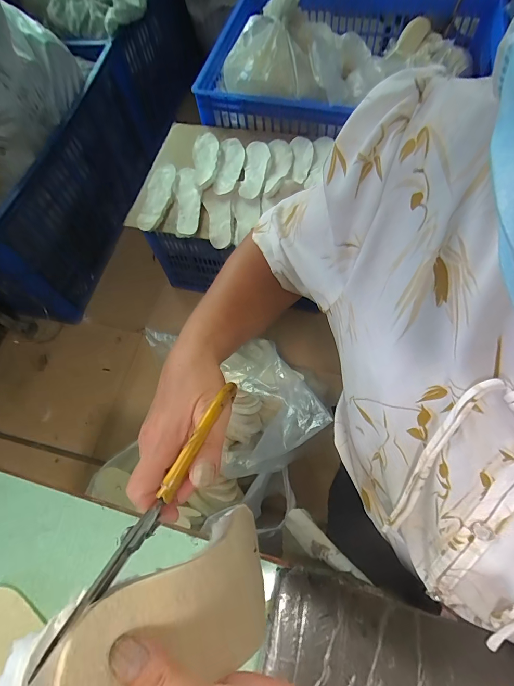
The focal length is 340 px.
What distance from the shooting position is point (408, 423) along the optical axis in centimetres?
25.1

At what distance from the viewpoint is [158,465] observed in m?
0.250

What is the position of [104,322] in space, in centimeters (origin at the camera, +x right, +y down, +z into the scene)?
(-65.8, -8.7, 147.7)

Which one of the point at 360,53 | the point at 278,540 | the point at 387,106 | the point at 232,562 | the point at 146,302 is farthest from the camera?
the point at 146,302

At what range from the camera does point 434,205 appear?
0.656 feet

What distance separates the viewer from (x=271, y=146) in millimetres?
1161

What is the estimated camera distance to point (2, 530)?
1.526ft

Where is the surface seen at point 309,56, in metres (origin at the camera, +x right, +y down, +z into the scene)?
(0.166, -0.905, 1.081)

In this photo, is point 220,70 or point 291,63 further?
point 220,70

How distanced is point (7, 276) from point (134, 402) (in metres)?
0.630

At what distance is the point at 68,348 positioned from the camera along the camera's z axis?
4.194 feet

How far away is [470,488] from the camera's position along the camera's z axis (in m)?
0.226

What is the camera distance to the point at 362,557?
48.5 centimetres

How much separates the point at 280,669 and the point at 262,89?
53.90 inches

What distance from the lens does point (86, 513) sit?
0.461 meters

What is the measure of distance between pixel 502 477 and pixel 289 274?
0.785ft

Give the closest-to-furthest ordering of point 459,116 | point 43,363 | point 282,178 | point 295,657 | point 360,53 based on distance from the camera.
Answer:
1. point 459,116
2. point 295,657
3. point 282,178
4. point 360,53
5. point 43,363

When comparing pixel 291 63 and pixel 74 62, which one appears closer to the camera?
pixel 291 63

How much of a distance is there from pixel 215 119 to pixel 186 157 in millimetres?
189

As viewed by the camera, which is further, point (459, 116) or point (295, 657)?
point (295, 657)

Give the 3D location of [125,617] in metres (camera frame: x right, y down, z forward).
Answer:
(-0.069, 0.145, 0.180)

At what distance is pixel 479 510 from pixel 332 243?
21.6 centimetres

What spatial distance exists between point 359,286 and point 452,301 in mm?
73
